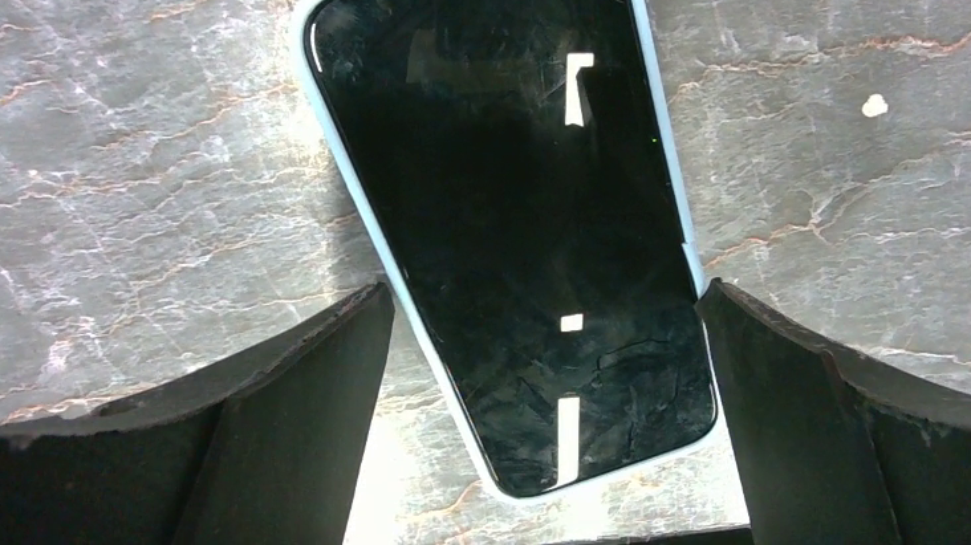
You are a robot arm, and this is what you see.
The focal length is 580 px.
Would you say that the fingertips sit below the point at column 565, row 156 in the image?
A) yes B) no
A
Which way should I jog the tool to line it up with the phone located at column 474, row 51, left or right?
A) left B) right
A
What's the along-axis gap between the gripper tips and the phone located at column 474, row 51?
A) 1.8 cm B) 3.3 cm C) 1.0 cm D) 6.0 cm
B
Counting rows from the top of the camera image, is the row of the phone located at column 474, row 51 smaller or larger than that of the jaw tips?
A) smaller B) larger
A
